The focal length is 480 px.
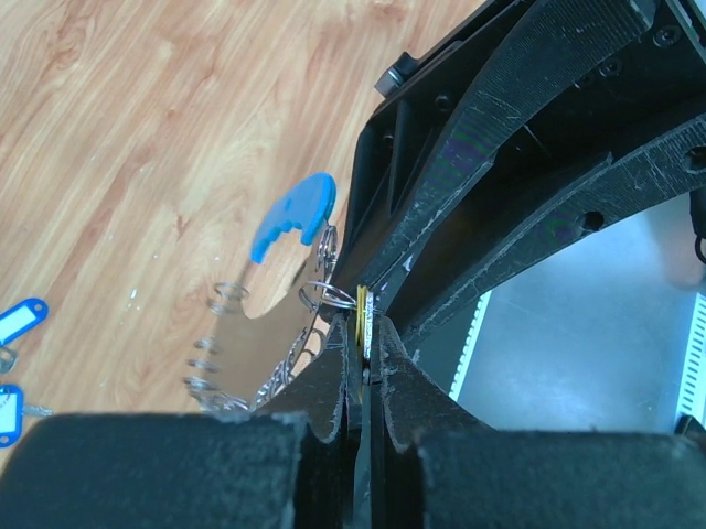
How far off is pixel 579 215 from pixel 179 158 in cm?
40.6

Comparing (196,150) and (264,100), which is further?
(264,100)

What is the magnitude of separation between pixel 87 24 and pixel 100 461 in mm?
537

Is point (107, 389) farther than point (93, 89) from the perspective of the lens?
No

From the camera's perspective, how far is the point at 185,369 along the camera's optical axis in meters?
0.435

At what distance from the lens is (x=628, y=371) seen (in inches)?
24.27

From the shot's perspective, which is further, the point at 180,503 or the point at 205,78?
the point at 205,78

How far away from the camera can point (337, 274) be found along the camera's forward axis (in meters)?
0.157

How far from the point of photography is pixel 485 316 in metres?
0.551

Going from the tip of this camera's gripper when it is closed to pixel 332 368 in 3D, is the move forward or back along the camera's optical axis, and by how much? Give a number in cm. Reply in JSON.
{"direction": "back", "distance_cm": 5.1}

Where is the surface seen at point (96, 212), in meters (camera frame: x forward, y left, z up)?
(0.431, 0.229, 0.047)

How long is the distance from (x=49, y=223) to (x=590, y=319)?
2.007 ft

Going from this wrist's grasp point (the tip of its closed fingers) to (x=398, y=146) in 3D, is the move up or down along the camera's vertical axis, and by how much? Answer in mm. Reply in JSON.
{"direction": "up", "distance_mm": 59}

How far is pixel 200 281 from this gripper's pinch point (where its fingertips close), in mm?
337

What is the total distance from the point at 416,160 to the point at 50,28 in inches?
17.60

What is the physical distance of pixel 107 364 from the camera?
41.5 centimetres

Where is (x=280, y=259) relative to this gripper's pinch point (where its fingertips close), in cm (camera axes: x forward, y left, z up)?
(33.3, 7.6, 2.4)

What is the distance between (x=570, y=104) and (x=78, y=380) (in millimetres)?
423

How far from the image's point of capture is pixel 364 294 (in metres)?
0.141

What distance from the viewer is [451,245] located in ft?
0.554

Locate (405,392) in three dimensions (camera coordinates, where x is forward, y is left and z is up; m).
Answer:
(0.086, -0.009, -0.023)

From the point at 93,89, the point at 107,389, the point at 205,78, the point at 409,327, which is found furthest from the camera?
the point at 205,78

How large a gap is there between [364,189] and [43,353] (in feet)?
1.179

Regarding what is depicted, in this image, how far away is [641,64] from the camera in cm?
12.6

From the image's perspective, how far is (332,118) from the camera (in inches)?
20.73

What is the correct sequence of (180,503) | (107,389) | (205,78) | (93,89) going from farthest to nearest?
(205,78) > (93,89) > (107,389) > (180,503)

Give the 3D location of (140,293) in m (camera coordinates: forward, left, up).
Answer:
(0.433, 0.190, -0.026)
